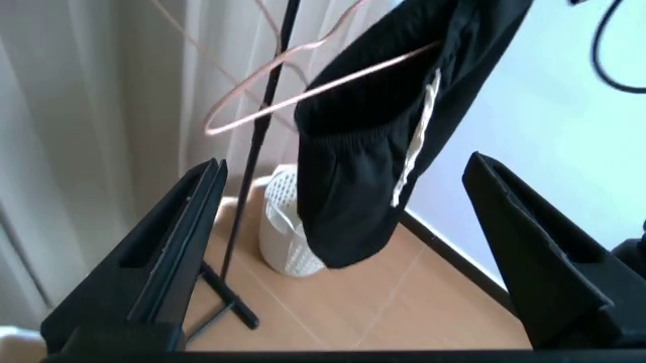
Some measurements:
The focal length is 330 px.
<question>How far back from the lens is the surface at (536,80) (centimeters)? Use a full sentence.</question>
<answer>Relative to the camera, the surface at (536,80) sits at a depth of 123.3 cm.</answer>
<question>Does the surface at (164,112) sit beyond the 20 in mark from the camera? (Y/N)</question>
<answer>Y</answer>
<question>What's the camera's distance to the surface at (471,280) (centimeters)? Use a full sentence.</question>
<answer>The camera sees the surface at (471,280) at a depth of 165.6 cm.</answer>
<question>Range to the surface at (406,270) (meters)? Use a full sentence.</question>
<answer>The camera is separated from the surface at (406,270) by 1.565 m.</answer>
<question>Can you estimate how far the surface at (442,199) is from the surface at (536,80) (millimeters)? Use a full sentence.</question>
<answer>The vector from the surface at (536,80) to the surface at (442,199) has a length of 664 mm.</answer>
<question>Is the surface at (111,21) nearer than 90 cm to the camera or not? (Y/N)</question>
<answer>Y</answer>
